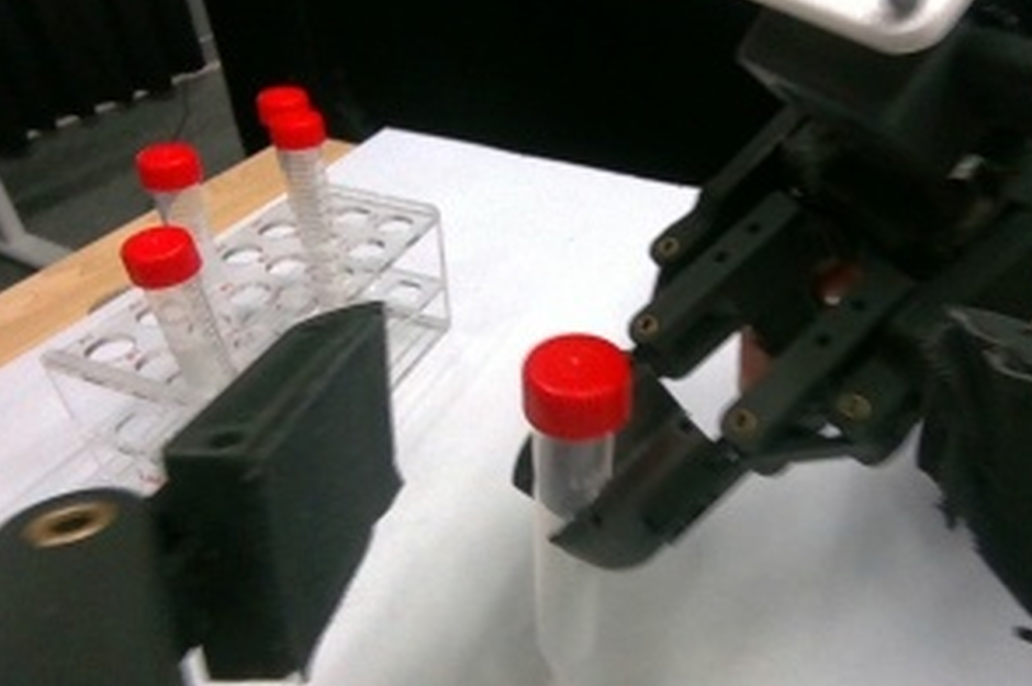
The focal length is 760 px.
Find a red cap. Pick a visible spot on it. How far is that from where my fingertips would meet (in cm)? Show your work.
Where the fingertips would meet: at (652, 377), depth ≈ 11.4 cm
Red cap: at (575, 372), depth ≈ 14.7 cm
Forward = object depth − fingertip depth = 14.7 − 11.4 = 3.3 cm
Right of the fingertips ≈ -1.2 cm
Down from the fingertips ≈ 0.1 cm
Straight-line distance = √(forward² + right² + down²) = √(3.3² + (-1.2)² + 0.1²) = 3.5 cm
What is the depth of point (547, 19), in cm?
111.3
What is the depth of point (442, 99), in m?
1.356
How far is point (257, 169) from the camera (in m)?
0.607
